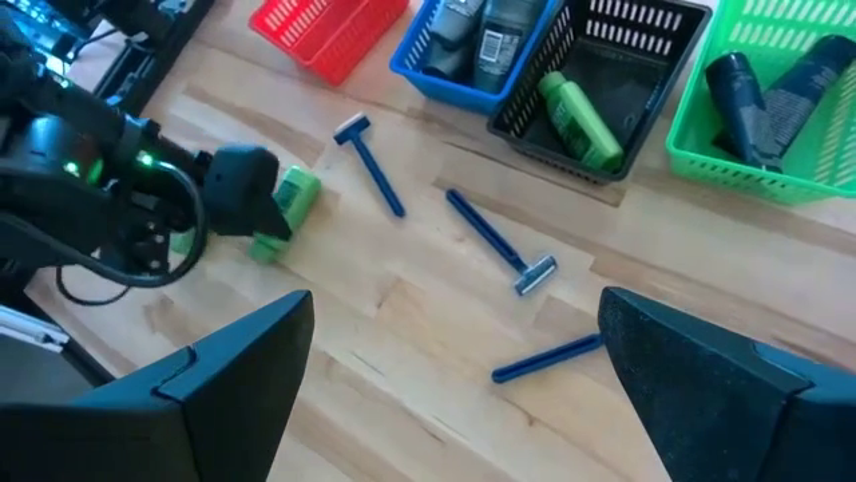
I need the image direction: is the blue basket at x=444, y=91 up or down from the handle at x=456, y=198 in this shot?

up

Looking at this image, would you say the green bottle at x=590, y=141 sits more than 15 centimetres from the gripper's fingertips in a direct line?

Yes.

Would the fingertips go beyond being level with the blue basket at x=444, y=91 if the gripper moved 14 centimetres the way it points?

No.

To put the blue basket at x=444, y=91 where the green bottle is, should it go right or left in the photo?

right

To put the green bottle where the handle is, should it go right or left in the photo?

left

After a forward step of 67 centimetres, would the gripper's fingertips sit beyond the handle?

Yes.

